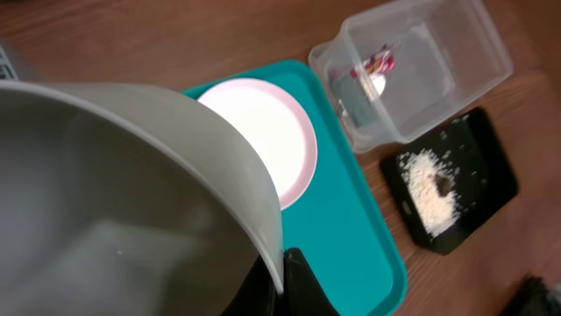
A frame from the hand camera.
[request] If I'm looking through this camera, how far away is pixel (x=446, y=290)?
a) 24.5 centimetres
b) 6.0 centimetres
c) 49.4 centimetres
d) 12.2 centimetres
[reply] c
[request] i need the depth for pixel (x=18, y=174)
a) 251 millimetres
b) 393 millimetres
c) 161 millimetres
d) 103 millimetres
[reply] d
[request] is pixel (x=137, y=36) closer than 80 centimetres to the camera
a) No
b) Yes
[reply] b
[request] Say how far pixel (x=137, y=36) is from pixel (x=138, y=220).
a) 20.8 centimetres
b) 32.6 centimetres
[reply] b
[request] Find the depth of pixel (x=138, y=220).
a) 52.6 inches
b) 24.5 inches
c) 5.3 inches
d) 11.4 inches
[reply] c
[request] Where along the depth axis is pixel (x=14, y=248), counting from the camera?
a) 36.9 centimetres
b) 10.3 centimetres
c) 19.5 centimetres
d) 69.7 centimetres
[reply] b
